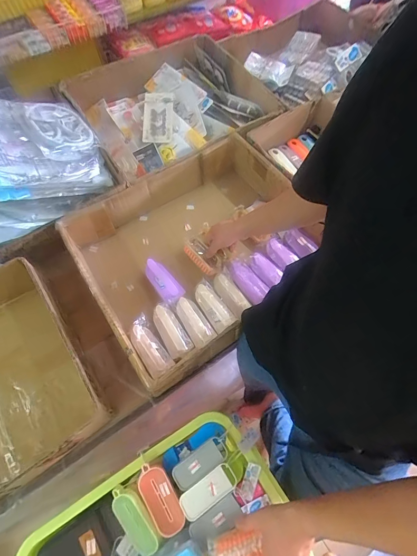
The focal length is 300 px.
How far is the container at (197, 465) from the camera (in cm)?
63.9
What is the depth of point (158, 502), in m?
0.60
